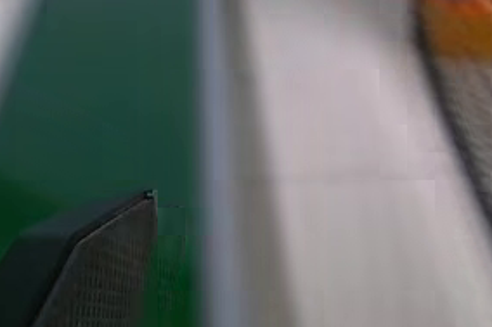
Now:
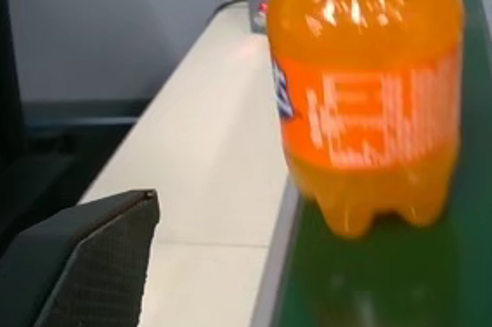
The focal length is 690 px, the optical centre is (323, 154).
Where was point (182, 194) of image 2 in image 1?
out of view
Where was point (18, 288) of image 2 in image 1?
on the gripper
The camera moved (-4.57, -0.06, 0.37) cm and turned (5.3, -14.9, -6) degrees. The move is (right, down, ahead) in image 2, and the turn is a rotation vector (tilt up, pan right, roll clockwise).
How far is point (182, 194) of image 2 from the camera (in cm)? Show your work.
In image 1: out of view, so can't triangulate
Estimated depth: about 41.2 cm
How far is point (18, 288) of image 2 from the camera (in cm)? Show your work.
In image 1: it moves with the camera, so can't triangulate
Estimated depth: about 6.7 cm
